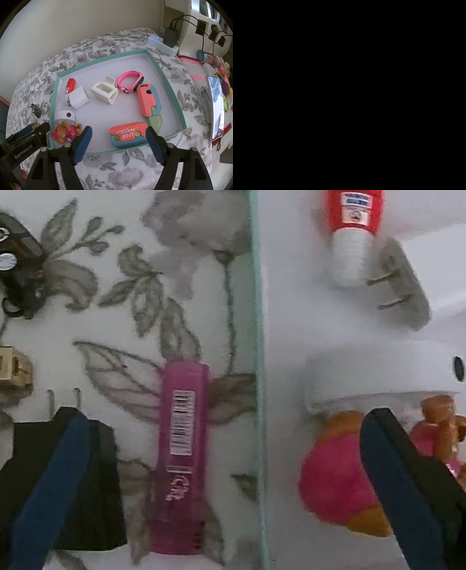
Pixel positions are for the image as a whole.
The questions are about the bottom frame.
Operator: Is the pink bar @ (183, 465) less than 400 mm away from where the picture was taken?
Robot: Yes
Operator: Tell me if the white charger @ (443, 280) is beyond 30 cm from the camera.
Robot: No
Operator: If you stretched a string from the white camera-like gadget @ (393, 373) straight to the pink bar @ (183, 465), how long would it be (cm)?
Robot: 8.6 cm
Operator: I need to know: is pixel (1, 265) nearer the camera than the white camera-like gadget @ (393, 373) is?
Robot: No
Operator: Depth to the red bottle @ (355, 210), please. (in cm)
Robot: 17.9 cm
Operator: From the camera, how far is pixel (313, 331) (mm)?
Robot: 188 mm
